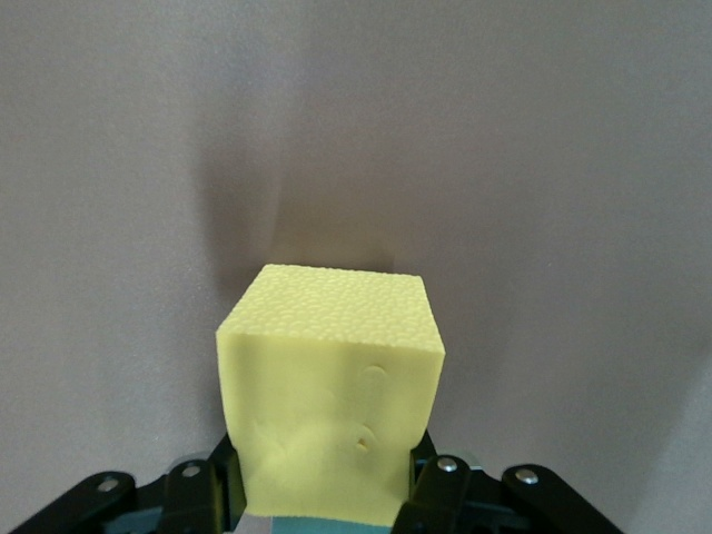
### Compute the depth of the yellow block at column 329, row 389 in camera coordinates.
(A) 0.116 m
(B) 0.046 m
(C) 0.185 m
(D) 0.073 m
A

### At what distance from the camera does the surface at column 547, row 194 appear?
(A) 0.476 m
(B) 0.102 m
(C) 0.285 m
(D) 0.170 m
D

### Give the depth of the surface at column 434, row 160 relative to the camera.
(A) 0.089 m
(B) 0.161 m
B

